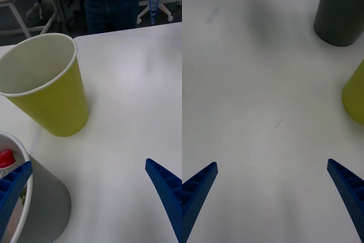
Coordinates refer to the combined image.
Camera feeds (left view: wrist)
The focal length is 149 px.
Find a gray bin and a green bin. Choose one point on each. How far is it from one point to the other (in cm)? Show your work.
Gray bin: at (45, 201), depth ≈ 23.4 cm
Green bin: at (56, 102), depth ≈ 32.1 cm
Difference across the image ≈ 16.8 cm
Depth difference = 32.1 - 23.4 = 8.7 cm
Total distance = sqrt(difference across the image^2 + depth difference^2) = sqrt(16.8^2 + 8.7^2) = 18.9 cm
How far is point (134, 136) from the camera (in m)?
0.427
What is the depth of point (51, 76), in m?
0.469
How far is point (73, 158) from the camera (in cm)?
43.2
